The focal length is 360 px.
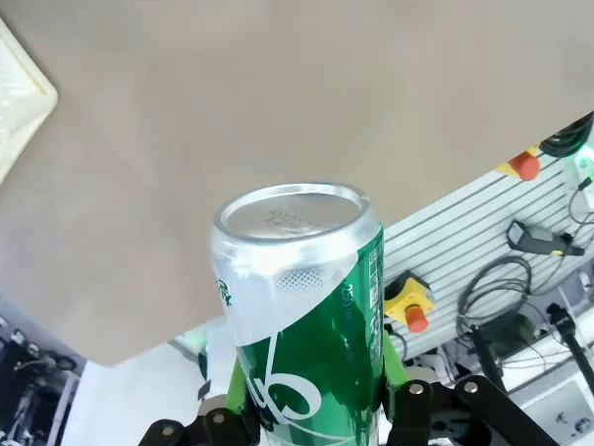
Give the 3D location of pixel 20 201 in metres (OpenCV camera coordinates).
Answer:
(-0.338, -0.027, 0.341)

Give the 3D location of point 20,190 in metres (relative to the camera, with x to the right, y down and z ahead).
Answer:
(-0.330, -0.041, 0.333)

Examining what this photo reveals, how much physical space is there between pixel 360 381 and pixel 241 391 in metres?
0.037

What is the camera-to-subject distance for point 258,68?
301mm

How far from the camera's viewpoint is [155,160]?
1.119ft

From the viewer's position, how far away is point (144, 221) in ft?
1.250

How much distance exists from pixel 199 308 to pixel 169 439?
404 mm

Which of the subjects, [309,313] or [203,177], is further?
[203,177]

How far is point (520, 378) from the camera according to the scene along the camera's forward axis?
0.760 metres

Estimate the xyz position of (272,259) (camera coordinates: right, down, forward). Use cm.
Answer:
(-0.5, 0.8, 7.9)

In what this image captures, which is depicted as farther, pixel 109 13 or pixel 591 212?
pixel 591 212

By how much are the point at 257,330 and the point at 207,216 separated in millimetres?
316

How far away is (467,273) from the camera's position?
0.643 meters

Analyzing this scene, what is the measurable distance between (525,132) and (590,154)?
21.2 cm

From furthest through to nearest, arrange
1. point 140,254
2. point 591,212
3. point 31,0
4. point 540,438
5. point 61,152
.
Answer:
point 591,212, point 140,254, point 61,152, point 31,0, point 540,438

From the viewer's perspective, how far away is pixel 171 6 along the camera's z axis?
0.256m

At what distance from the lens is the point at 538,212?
549mm

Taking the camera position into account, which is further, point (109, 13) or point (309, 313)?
point (109, 13)

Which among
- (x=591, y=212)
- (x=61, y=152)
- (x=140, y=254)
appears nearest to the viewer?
(x=61, y=152)

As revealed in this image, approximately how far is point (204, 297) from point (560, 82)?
0.541 metres

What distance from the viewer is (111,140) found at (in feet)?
1.050

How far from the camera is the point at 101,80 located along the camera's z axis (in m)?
0.284

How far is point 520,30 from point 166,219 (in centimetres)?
45.3
